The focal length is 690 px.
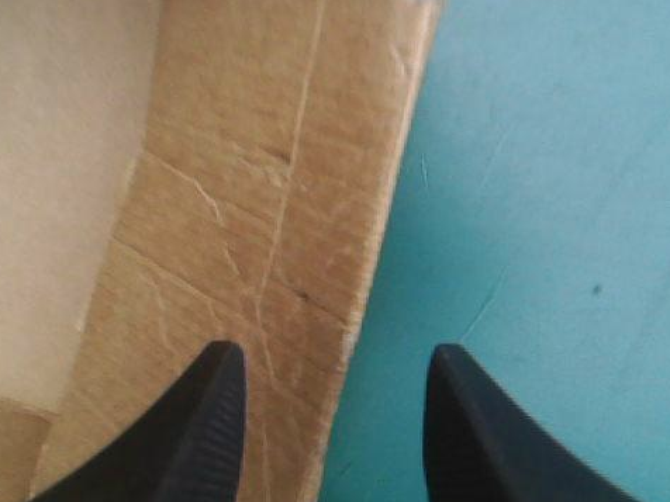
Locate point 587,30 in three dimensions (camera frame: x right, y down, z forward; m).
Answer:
(0.089, -0.078, 0.242)

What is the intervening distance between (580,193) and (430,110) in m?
0.060

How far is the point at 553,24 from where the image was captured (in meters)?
0.243

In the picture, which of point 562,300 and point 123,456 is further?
point 562,300

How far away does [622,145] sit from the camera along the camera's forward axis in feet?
0.798

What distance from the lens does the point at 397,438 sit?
262 mm

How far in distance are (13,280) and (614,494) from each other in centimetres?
24.1

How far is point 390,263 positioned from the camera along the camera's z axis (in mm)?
255

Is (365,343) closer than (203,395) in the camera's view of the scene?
No

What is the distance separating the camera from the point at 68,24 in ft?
0.814

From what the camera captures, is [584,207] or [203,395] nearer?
[203,395]

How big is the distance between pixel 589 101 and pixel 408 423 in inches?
5.23

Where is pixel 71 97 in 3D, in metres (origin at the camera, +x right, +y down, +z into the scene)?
(-0.097, -0.056, 0.252)

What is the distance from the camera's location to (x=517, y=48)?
24.5 centimetres

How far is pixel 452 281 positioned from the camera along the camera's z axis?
0.831 feet

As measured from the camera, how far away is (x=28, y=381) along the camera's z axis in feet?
0.888

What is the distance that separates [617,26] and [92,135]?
191 mm

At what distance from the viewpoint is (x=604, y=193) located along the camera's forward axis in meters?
0.245

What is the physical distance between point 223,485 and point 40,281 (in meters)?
0.186

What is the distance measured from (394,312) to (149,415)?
169 millimetres

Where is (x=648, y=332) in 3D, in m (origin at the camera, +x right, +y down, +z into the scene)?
(0.109, 0.028, 0.247)
